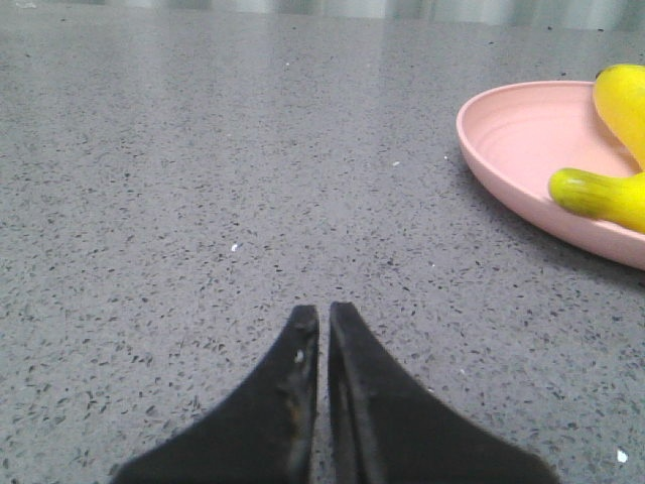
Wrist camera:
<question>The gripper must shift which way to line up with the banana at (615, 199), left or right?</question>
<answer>right</answer>
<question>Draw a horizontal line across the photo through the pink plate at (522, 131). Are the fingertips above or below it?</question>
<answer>below</answer>
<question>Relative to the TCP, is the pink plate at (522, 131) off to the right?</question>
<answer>yes</answer>
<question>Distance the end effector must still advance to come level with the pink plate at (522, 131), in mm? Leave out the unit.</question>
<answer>222</answer>
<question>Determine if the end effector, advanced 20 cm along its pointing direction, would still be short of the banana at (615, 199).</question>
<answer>no</answer>
